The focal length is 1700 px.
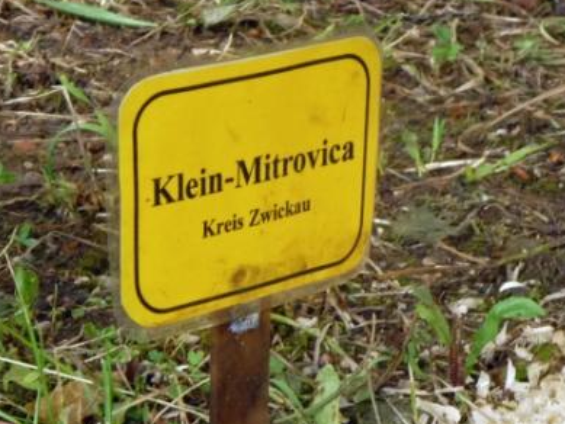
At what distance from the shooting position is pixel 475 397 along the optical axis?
210 cm

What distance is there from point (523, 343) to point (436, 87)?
2.12 feet

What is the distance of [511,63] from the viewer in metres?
2.77

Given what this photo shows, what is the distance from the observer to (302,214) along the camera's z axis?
5.58 feet

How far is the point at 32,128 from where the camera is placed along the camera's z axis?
259 cm

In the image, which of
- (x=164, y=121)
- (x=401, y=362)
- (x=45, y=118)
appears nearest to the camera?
(x=164, y=121)

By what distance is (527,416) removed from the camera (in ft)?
6.74

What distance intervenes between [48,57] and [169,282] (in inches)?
47.4

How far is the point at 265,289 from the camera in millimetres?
1703

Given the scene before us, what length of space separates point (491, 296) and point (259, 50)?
795mm

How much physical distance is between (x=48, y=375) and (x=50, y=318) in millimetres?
126

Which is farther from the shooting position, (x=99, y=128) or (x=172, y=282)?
(x=99, y=128)

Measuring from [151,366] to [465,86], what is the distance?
839 millimetres

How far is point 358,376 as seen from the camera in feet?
6.94

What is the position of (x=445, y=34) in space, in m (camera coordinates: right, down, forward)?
(0.27, -0.30, 2.82)

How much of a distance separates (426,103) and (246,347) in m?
1.02

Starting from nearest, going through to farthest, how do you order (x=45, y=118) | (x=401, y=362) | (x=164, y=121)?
(x=164, y=121), (x=401, y=362), (x=45, y=118)

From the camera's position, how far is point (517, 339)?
7.20 feet

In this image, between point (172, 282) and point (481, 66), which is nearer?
point (172, 282)

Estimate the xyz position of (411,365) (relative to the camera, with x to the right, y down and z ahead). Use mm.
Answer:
(162, 192, 2129)

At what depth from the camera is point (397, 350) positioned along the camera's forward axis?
2.17 m

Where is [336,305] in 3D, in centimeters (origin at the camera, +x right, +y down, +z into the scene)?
(7, 12, 224)

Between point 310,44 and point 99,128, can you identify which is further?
point 99,128
